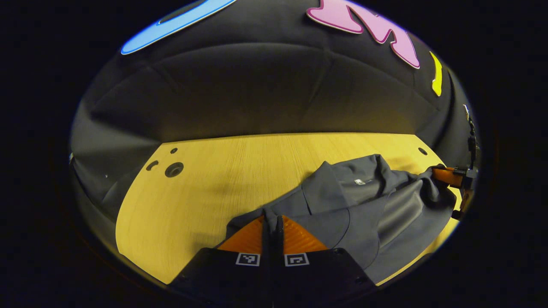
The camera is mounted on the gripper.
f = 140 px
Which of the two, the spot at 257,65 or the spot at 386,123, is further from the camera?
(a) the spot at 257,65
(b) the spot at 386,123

b

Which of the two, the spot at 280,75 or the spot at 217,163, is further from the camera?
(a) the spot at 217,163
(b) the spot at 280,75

a

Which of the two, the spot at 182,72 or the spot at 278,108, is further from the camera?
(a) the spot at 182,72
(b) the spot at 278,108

b

